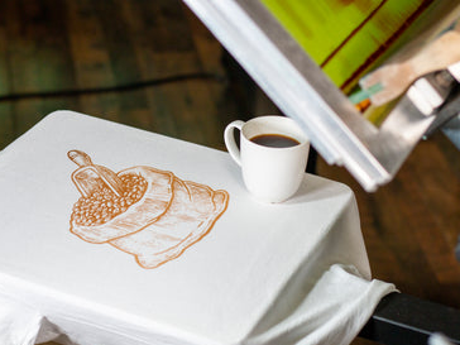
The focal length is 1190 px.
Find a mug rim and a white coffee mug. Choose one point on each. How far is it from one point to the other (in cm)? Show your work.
Mug rim: pixel (287, 133), depth ≈ 157.2 cm
White coffee mug: pixel (268, 157), depth ≈ 150.3 cm
Gap in the image plane ≈ 4.7 cm
Depth gap = 157.2 - 150.3 = 6.9 cm
Distance = √(gap in the image plane² + depth gap²) = √(4.7² + 6.9²) = 8.3 cm
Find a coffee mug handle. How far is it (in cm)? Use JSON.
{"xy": [231, 140], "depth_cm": 159.4}
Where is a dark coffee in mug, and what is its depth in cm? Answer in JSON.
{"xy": [274, 140], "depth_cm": 156.1}
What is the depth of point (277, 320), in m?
1.401
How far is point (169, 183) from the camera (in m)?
1.579
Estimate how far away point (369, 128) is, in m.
1.221
